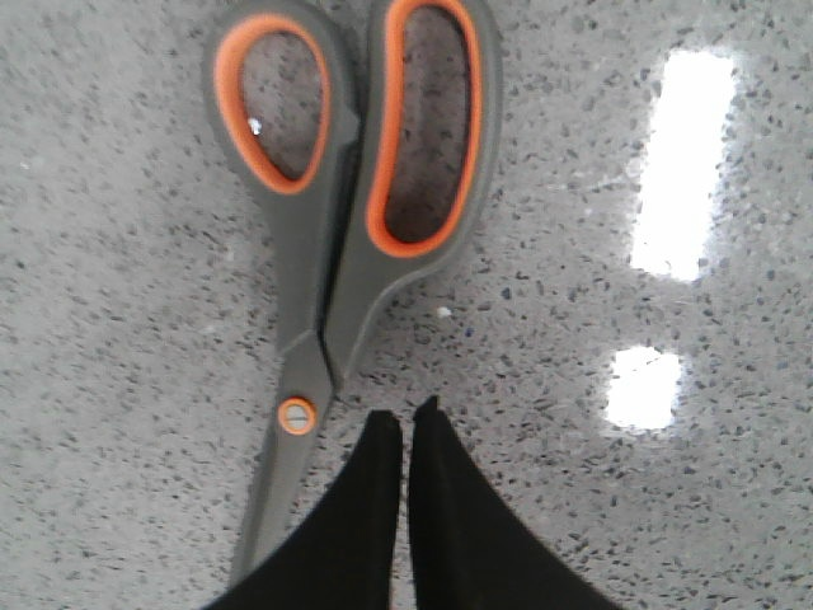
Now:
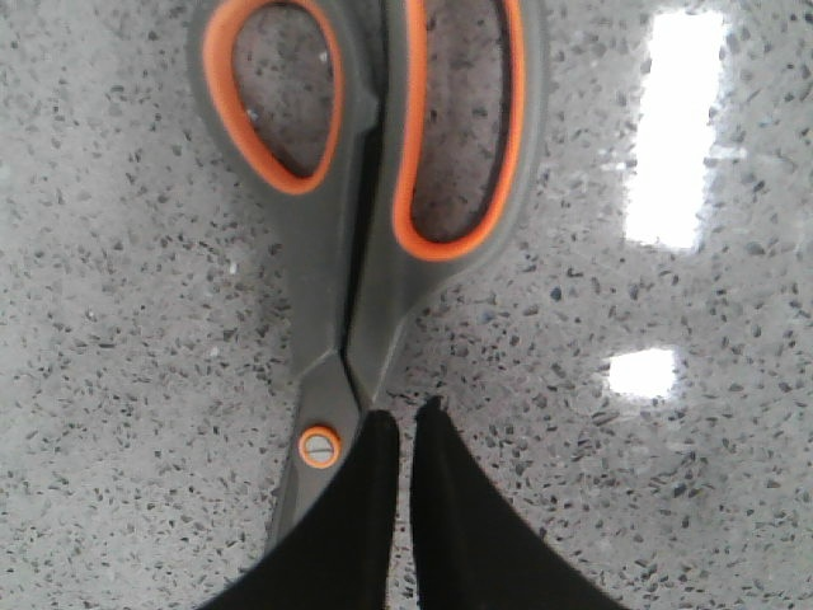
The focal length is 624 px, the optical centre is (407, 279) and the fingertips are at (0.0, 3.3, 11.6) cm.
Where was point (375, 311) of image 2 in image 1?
[349, 299]
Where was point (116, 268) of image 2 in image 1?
[129, 251]
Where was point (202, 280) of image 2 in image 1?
[203, 265]
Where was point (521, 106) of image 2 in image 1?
[477, 129]
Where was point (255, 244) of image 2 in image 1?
[250, 236]
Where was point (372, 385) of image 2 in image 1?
[344, 365]
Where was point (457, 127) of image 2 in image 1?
[427, 146]
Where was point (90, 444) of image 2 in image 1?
[98, 406]
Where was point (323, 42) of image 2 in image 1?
[316, 67]
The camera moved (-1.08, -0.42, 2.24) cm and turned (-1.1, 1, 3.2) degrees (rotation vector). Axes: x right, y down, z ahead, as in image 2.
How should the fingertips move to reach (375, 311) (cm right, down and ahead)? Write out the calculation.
Match in image 1: (349, 299)
Lens distortion: small
Corrected for the turn = (349, 299) rotated by (1.1, -1, -3.2) degrees = (339, 291)
Disparity in x = 339 − 375 = -36 px
Pixels from centre = 339 − 407 = -68 px
Depth = (focal length × move right − pixels from centre × move ahead) ÷ disparity = (624 × (-1.08) − (-68) × 2.24) ÷ (-36) = (-673.92 − (-152.32)) ÷ (-36) = -521.6 ÷ (-36) = 14.5 cm
Right of the camera = (x − centre x) × depth ÷ focal length = (375 − 407) × 14.5 ÷ 624 = -0.7 cm
Down from the camera = (y − centre y) × depth ÷ focal length = (311 − 279) × 14.5 ÷ 624 = 0.7 cm
From the fingertips = (right, down, depth) − fingertips = (-0.7, 0.7, 14.5) − (0.0, 3.3, 11.6) = (-0.7, -2.6, 2.9) cm
Between the fingers? no
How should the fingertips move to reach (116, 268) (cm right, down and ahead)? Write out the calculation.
Match in image 1: (129, 251)
Lens distortion: small
Corrected for the turn = (129, 251) rotated by (1.1, -1, -3.2) degrees = (114, 255)
Disparity in y = 255 − 268 = -13 px
Pixels from centre = 255 − 279 = -24 px
Depth = (focal length × move down − pixels from centre × move ahead) ÷ disparity = (624 × (-0.42) − (-24) × 2.24) ÷ (-13) = (-262.08 − (-53.76)) ÷ (-13) = -208.32 ÷ (-13) = 16.0 cm
Right of the camera = (x − centre x) × depth ÷ focal length = (116 − 407) × 16.0 ÷ 624 = -7.5 cm
Down from the camera = (y − centre y) × depth ÷ focal length = (268 − 279) × 16.0 ÷ 624 = -0.3 cm
From the fingertips = (right, down, depth) − fingertips = (-7.5, -0.3, 16.0) − (0.0, 3.3, 11.6) = (-7.5, -3.6, 4.4) cm
Between the fingers? no
